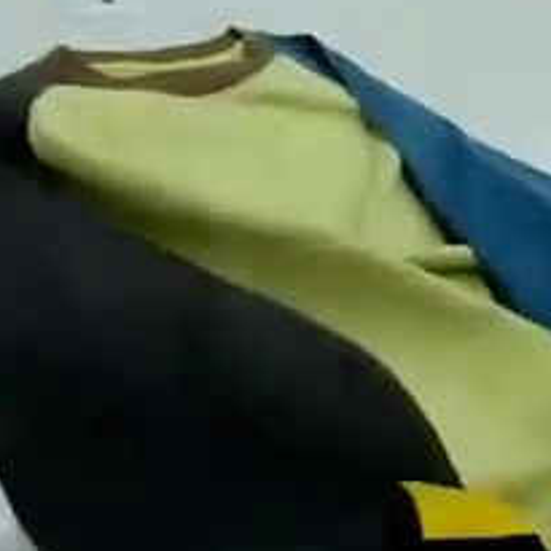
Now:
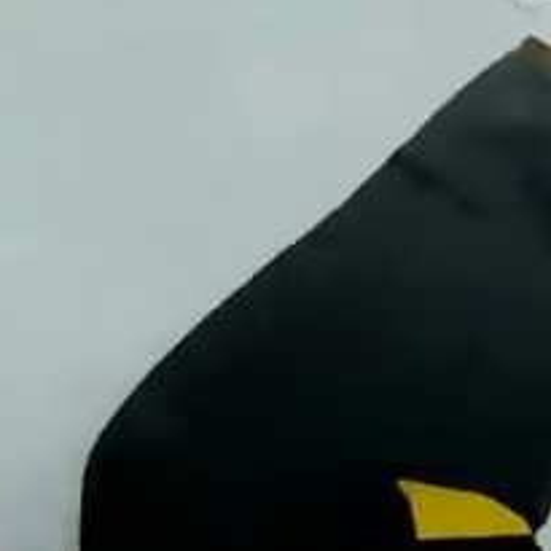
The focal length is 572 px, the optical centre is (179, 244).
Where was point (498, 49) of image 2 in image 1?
[24, 63]
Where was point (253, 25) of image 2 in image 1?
out of view
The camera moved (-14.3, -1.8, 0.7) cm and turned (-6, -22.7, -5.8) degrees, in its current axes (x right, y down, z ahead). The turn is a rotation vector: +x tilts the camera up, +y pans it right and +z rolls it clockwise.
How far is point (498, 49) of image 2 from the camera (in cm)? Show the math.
Same point in image 1: (24, 63)
Lens distortion: too large to triangulate
Depth ≈ 28.0 cm
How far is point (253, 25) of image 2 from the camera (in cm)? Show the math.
Same point in image 1: out of view, so can't triangulate
Depth ≈ 29.9 cm
